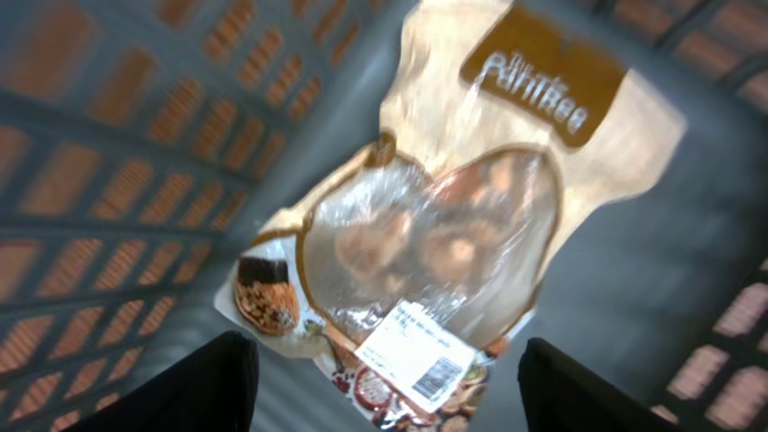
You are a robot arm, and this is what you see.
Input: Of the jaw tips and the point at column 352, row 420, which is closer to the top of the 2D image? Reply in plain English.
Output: The jaw tips are closer to the top edge than the point at column 352, row 420.
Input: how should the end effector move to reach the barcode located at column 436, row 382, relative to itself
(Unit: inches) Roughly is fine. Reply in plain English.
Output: For the jaws to reach the barcode located at column 436, row 382, they need to travel 1 in to the right, 3 in down and 3 in forward.
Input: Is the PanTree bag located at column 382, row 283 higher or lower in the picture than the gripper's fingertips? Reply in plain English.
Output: The PanTree bag located at column 382, row 283 is higher in the picture.
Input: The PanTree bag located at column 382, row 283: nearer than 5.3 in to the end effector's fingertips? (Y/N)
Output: Y.
